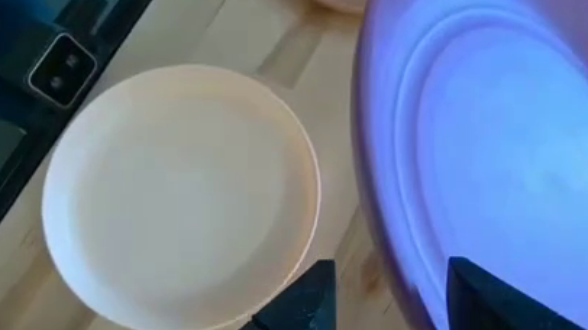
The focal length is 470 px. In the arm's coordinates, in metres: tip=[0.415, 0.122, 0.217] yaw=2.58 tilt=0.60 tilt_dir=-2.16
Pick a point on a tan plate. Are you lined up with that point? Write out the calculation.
Tan plate: at (184, 184)
Going straight down, the gripper lands at: (392, 280)
Gap right in the picture ≈ -0.125 m
Gap up in the picture ≈ 0.083 m
Picture right, in the arm's axes = (cos(yaw), sin(yaw)) = (cos(2.58), sin(2.58)) = (-0.846, 0.533)
Picture up, in the arm's axes = (-sin(yaw), cos(yaw)) = (-0.533, -0.846)
Move = gap right × picture right + gap up × picture up = -0.125 × (-0.846, 0.533) + 0.083 × (-0.533, -0.846) = (0.062, -0.137) m
Goal = tip + move = (0.415, 0.122) + (0.062, -0.137) = (0.477, -0.015) m
Length of the move = √(0.062² + (-0.137)²) = 0.150 m
Lined up (within 0.02 m)? 0.150 ≥ 0.02, so no
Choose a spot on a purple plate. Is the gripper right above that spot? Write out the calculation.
Purple plate: at (545, 170)
Going straight down, the gripper lands at: (392, 280)
Gap right in the picture ≈ 0.064 m
Gap up in the picture ≈ 0.045 m
Picture right, in the arm's axes = (cos(yaw), sin(yaw)) = (cos(2.58), sin(2.58)) = (-0.846, 0.533)
Picture up, in the arm's axes = (-sin(yaw), cos(yaw)) = (-0.533, -0.846)
Move = gap right × picture right + gap up × picture up = 0.064 × (-0.846, 0.533) + 0.045 × (-0.533, -0.846) = (-0.078, -0.004) m
Goal = tip + move = (0.415, 0.122) + (-0.078, -0.004) = (0.337, 0.118) m
Length of the move = √((-0.078)² + (-0.004)²) = 0.078 m
Lined up (within 0.02 m)? 0.078 ≥ 0.02, so no
